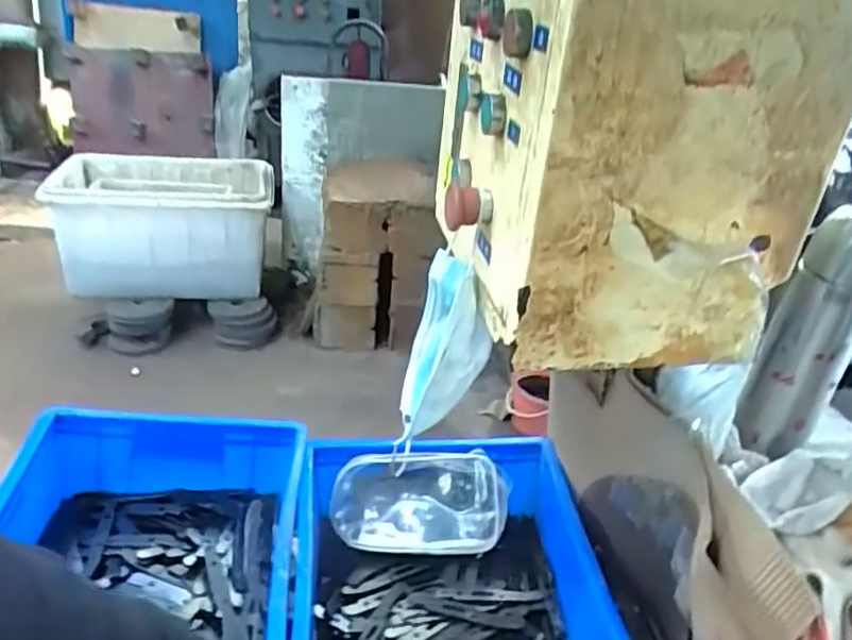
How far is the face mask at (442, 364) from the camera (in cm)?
59.4
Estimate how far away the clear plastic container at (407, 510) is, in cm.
79.5
